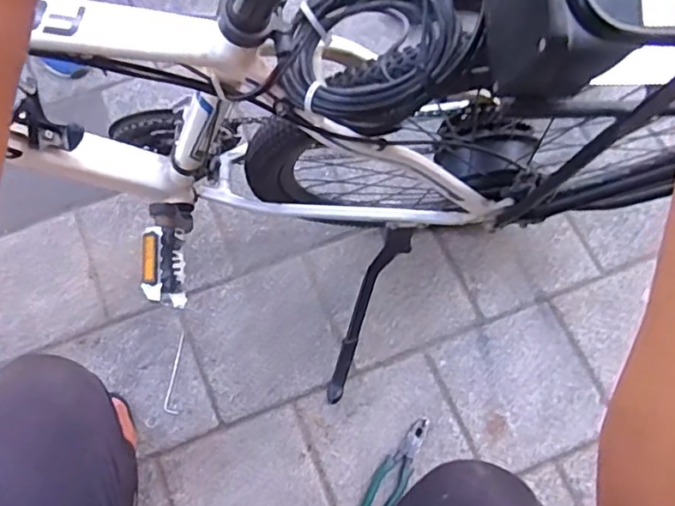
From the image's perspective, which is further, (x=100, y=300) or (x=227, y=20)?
(x=100, y=300)

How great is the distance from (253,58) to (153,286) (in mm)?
261

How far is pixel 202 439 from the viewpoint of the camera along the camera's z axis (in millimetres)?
967

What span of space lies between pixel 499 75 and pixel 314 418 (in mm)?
725

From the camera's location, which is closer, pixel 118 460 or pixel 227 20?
pixel 227 20

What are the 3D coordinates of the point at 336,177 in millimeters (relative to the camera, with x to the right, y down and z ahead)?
(-6, -113, 911)

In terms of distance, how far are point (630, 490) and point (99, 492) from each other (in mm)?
441

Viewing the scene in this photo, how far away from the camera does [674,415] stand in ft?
0.820

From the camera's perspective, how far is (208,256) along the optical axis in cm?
108.0

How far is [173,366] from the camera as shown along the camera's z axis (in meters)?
1.011

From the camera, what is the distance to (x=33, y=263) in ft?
3.489

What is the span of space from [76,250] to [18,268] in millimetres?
114

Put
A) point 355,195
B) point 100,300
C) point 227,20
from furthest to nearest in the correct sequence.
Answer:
1. point 100,300
2. point 355,195
3. point 227,20

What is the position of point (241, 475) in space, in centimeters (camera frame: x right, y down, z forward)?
(-16.4, 37.5, 95.2)

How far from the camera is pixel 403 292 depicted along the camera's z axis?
1.094 metres

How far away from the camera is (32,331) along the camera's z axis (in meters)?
1.004

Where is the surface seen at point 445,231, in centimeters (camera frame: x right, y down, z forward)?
(19.8, -3.7, 113.5)

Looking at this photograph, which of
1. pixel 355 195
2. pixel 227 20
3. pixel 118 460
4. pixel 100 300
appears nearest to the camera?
pixel 227 20

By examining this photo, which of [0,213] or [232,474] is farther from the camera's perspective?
[0,213]

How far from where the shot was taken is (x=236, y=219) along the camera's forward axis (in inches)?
44.25

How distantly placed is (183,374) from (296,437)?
227mm

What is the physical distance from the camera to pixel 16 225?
3.569ft

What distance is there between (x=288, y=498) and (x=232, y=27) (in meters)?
0.759
